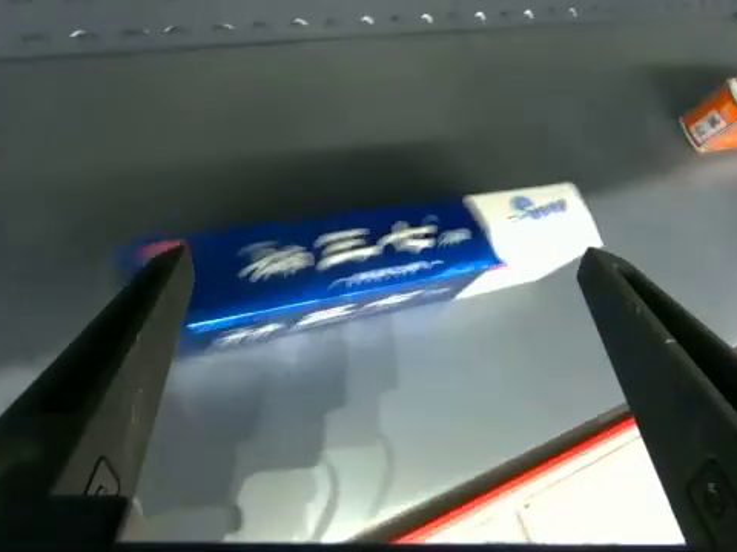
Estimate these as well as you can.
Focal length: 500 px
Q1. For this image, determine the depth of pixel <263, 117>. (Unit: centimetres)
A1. Pixel <263, 117> is at a depth of 31.6 centimetres.

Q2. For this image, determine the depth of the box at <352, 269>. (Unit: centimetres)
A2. The box at <352, 269> is at a depth of 22.0 centimetres.

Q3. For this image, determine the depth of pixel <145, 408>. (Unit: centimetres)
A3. Pixel <145, 408> is at a depth of 9.5 centimetres.

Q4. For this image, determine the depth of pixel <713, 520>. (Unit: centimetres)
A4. Pixel <713, 520> is at a depth of 8.0 centimetres.

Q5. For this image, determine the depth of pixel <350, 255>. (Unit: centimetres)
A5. Pixel <350, 255> is at a depth of 22.3 centimetres.

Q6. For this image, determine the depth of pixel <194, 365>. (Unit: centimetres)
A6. Pixel <194, 365> is at a depth of 24.0 centimetres.

